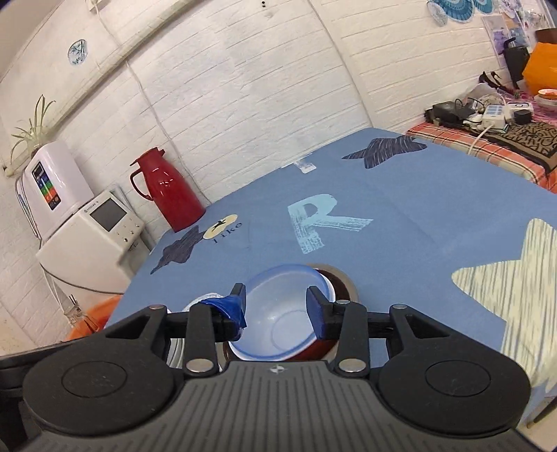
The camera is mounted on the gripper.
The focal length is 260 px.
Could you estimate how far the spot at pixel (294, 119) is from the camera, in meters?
About 0.858 m.
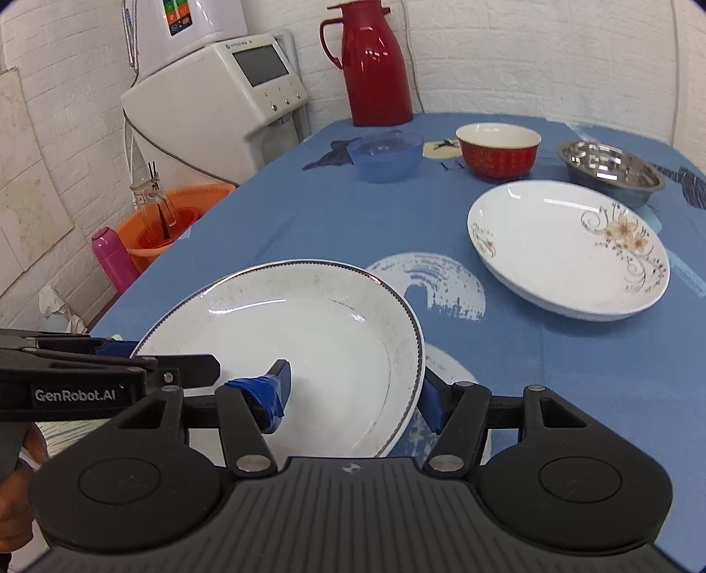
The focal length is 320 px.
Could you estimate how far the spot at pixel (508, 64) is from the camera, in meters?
About 0.552 m.
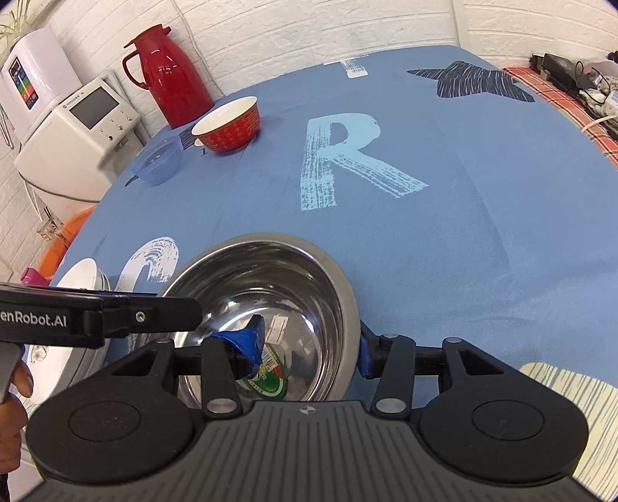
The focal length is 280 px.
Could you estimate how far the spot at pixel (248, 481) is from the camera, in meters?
About 0.035 m.
